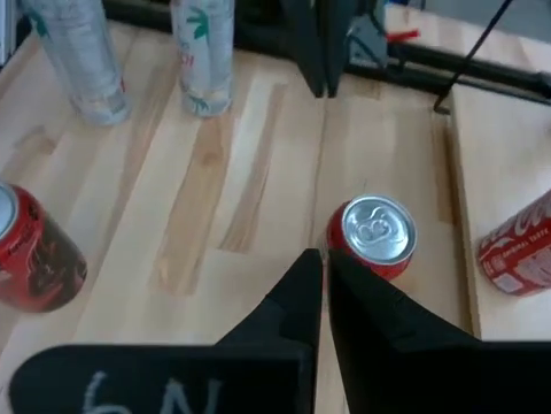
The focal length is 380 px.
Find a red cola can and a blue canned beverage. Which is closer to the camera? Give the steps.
Red cola can: pixel (2, 248), depth ≈ 21.8 cm
Blue canned beverage: pixel (199, 41), depth ≈ 34.3 cm
Compare the depths: 21.8 < 34.3
Answer: red cola can
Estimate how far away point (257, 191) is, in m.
0.399
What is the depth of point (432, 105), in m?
0.509
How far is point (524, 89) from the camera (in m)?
0.546
